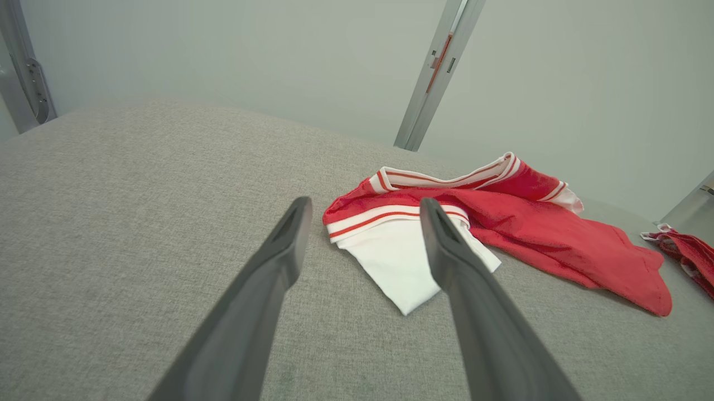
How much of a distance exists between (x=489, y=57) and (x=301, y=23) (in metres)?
0.45

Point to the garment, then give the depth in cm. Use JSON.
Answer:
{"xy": [530, 228], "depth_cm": 29.2}

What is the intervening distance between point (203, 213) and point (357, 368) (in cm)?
17.3

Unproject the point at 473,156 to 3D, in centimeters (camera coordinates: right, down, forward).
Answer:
(34.4, -10.3, 79.8)

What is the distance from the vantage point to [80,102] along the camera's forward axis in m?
0.73

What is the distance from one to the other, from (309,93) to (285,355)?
653mm

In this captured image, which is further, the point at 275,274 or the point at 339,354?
the point at 339,354

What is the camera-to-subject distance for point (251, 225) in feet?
0.77

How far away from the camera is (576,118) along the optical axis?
72.8 centimetres

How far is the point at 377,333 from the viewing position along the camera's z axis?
0.19 metres

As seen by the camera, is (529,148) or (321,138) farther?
(529,148)

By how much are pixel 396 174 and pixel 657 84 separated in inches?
35.57

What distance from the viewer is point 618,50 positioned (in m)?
0.63

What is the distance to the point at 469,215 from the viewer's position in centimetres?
29.7

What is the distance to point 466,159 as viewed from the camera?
803 mm

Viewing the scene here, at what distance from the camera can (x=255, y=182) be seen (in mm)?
280

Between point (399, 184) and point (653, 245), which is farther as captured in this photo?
point (653, 245)

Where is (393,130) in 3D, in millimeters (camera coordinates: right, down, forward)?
(104, -170, 761)
